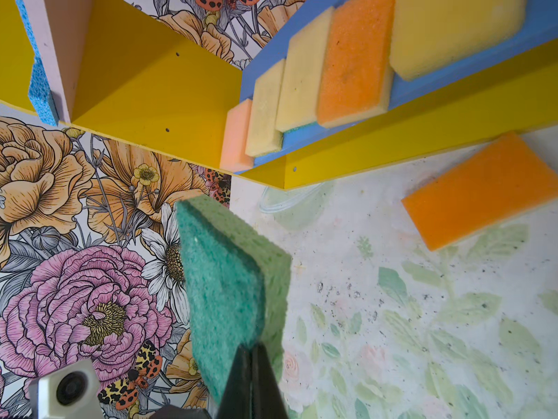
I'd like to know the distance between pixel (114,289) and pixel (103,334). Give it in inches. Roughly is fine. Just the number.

4

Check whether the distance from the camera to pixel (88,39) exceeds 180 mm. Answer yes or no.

Yes

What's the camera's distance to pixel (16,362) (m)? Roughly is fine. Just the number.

0.41

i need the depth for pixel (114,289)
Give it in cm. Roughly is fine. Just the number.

54

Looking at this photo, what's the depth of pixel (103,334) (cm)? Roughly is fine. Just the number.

52

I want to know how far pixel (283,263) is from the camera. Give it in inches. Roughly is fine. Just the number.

3

